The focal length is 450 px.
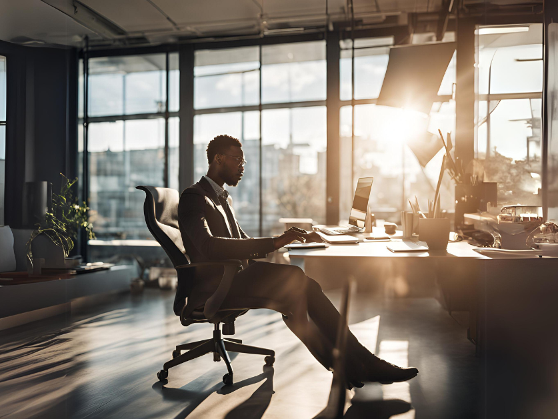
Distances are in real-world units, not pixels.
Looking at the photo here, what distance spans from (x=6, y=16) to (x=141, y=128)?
4478 mm

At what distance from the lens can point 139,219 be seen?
7488mm

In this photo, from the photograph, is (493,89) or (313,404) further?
(493,89)

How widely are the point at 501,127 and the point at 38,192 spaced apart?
15.3 feet

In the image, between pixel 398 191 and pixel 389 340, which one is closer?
pixel 389 340

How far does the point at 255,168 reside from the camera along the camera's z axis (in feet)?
23.3

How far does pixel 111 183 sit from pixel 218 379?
5.57 meters

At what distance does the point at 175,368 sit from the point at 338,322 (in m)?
1.30

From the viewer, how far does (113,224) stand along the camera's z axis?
7.48m

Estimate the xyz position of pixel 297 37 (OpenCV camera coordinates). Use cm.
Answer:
(28, -264, 690)

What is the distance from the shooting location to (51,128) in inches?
179

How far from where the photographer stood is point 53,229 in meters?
4.66

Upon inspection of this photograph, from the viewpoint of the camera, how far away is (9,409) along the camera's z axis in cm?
239

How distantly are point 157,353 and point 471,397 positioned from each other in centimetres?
214

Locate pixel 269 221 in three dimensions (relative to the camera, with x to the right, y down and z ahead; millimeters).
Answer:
(-159, 186, 7132)

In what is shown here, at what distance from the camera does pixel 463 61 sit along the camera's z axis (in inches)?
234

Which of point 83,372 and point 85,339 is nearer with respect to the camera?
point 83,372

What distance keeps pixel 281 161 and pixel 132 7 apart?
3.02 meters

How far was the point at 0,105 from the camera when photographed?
9.51 ft

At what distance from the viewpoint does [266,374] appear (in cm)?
285

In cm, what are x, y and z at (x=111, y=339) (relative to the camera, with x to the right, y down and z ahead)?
(-141, 109, 374)

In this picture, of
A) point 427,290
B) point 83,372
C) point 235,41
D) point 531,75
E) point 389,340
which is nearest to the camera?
point 83,372

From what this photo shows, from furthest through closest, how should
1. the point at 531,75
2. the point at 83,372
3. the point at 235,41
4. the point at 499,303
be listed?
the point at 235,41
the point at 531,75
the point at 83,372
the point at 499,303
